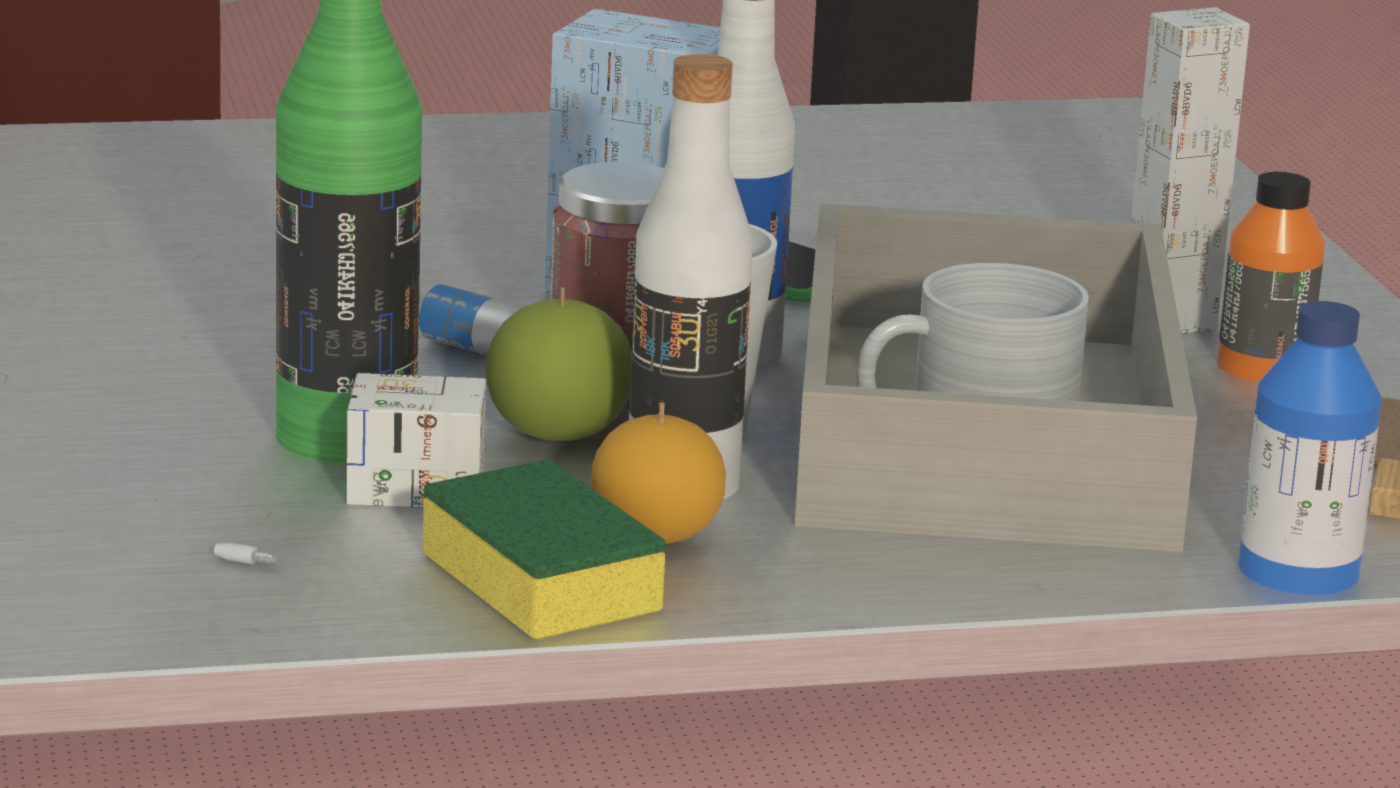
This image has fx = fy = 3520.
Give me the depth of the surface at (945, 169). (Unit: m) Tell me briefly.
=> Roughly 2.38 m from the viewpoint.
how far apart the surface at (62, 149) and the surface at (313, 132)
(Unit: m) Tell me briefly.
=> My estimate is 0.58 m.
Please report the distance between the lens and the plug seen at (243, 553). (Unit: m) Tell me briefly.
=> Estimated at 1.74 m.
